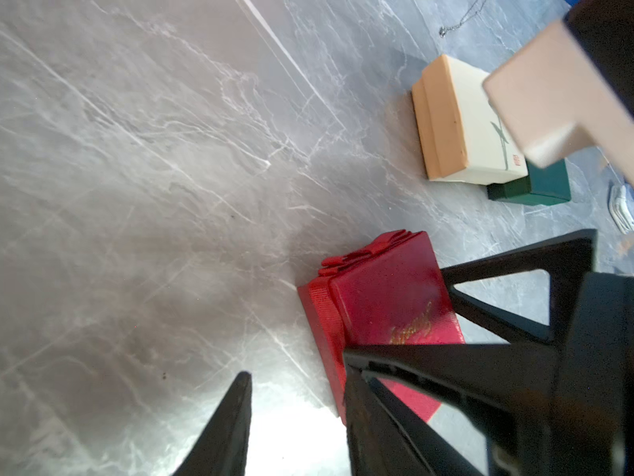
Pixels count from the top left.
Prompt: Do we move right or left to line up with the cream box at (463, 123)? Answer in JSON.
Response: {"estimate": "right"}

Prompt: Report the distance the cream box at (463, 123) lies ahead of the fingertips along the gripper's heading. Report lengths in centimetres. Answer in JSON.
Response: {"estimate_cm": 15.0}

